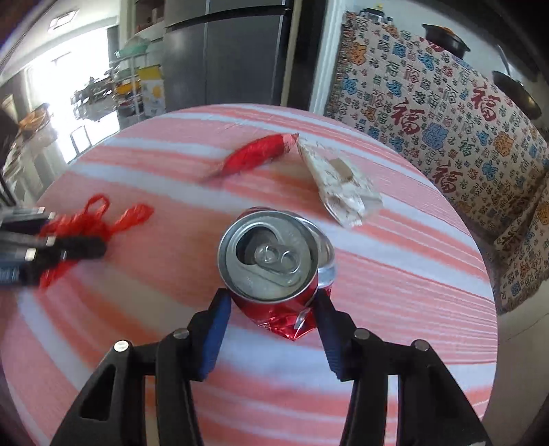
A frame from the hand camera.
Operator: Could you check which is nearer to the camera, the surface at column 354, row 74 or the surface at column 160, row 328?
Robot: surface at column 160, row 328
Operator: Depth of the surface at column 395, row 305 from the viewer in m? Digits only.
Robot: 0.129
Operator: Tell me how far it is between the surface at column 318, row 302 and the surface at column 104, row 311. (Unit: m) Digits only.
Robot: 0.135
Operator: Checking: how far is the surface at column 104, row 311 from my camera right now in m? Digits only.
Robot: 0.100
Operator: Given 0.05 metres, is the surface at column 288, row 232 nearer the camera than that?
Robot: No
